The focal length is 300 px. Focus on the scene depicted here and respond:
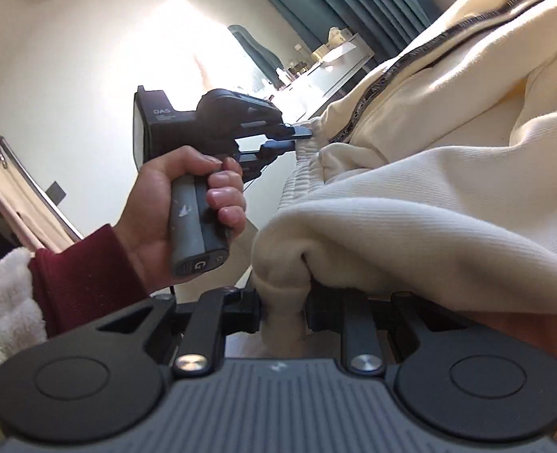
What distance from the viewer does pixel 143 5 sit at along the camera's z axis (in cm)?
123.4

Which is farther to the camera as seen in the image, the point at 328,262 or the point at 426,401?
the point at 328,262

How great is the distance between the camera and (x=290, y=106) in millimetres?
1206

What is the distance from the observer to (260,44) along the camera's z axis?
1.520 m

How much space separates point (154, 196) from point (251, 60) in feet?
5.155

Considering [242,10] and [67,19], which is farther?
[242,10]

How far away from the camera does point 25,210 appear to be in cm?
98.5

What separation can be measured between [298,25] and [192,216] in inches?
75.91

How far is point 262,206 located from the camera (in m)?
1.137

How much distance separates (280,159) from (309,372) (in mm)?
1153

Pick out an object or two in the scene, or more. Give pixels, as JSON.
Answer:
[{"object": "cream ribbed garment", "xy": [456, 214]}]

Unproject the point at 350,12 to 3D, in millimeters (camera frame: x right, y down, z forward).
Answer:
(421, -1240, 1380)

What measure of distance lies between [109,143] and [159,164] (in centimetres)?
125.5

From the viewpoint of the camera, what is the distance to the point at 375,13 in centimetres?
128.3

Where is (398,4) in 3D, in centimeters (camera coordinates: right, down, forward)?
(63.0, -114.2, 114.0)

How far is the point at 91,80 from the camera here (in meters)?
1.160

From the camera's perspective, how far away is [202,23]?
140.0 cm

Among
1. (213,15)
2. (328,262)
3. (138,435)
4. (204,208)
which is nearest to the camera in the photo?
(138,435)
